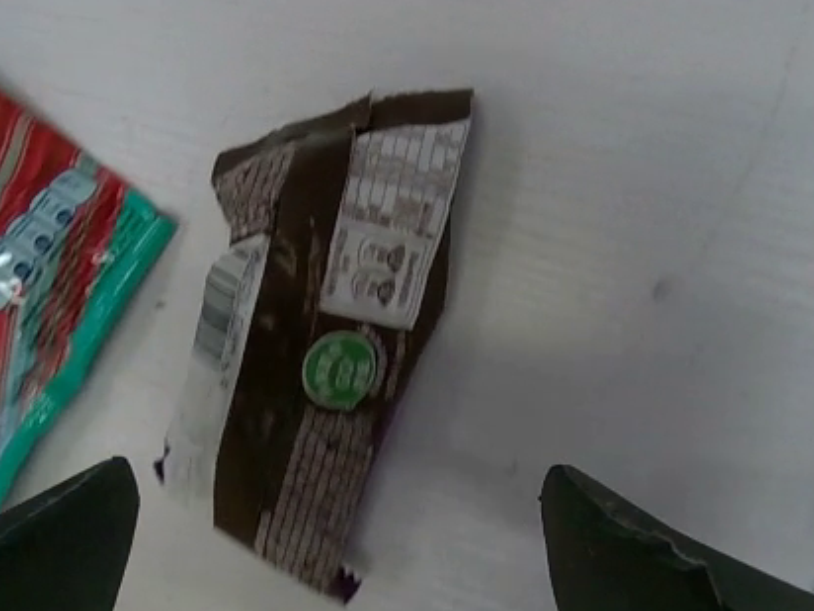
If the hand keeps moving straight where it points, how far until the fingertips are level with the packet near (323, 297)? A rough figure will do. Approx. 3 cm.
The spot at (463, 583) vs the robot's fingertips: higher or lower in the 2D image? Lower.
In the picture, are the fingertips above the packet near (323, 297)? No.
